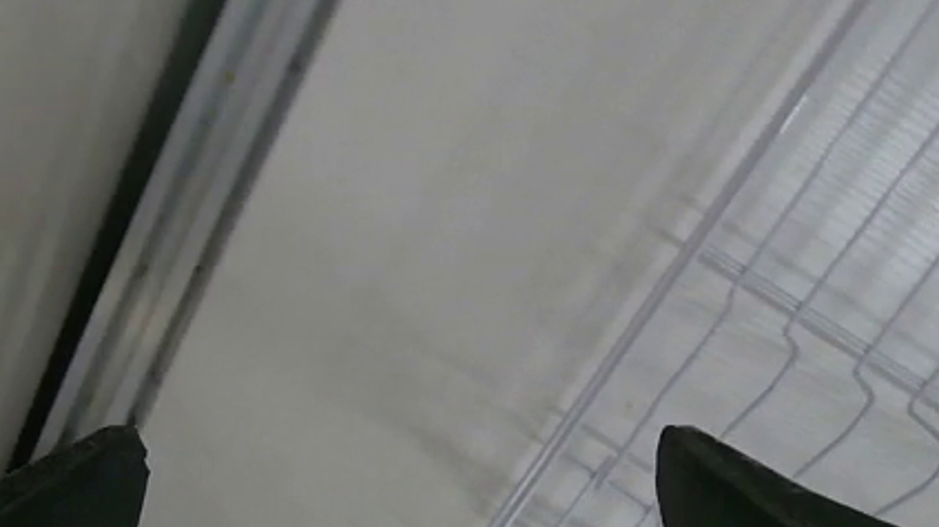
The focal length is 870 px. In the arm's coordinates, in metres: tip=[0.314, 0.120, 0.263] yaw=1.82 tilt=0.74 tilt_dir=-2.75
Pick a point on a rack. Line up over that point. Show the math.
Rack: pixel (911, 315)
Going straight down, the gripper lands at: (489, 294)
Error right in the image ~ 0.182 m
Error up in the image ~ -0.009 m
Image right, in the arm's axes = (cos(yaw), sin(yaw)) = (cos(1.82), sin(1.82)) = (-0.247, 0.969)
Image up, in the arm's axes = (-sin(yaw), cos(yaw)) = (-0.969, -0.247)
Move = error right * image right + error up * image up = 0.182 * (-0.247, 0.969) + (-0.009) * (-0.969, -0.247) = (-0.036, 0.179) m
Target = tip + move = (0.314, 0.120) + (-0.036, 0.179) = (0.278, 0.299) m
Length of the move = sqrt((-0.036)**2 + 0.179**2) = 0.183 m
Lined up before the move (within 0.02 m)? 0.183 >= 0.02, so no
